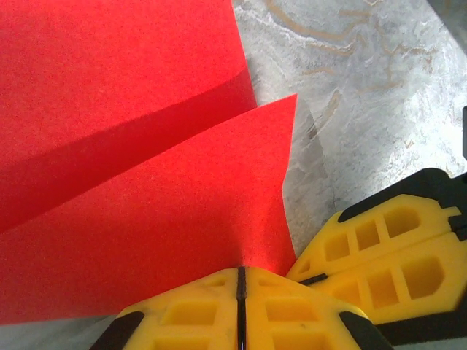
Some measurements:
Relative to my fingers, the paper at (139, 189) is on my left.
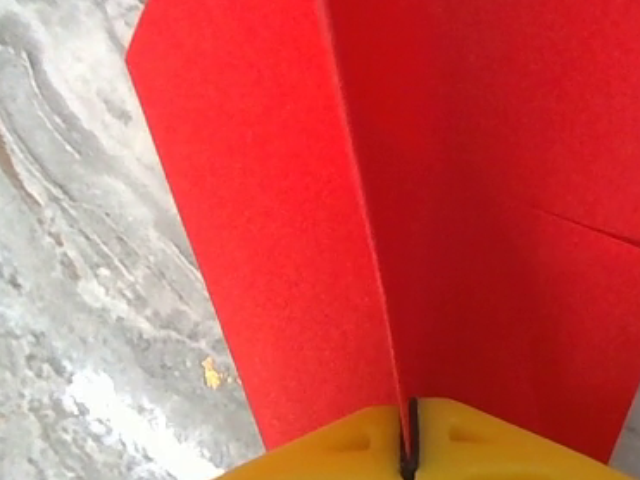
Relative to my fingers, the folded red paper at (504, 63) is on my right.
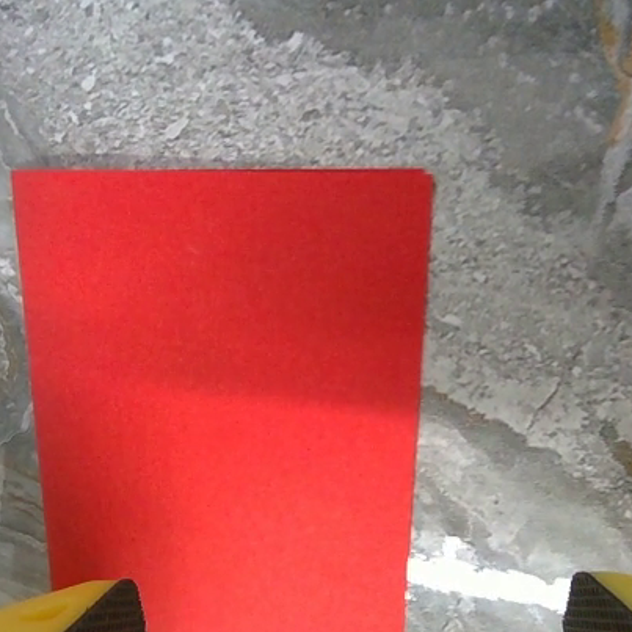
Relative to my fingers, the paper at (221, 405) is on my left.
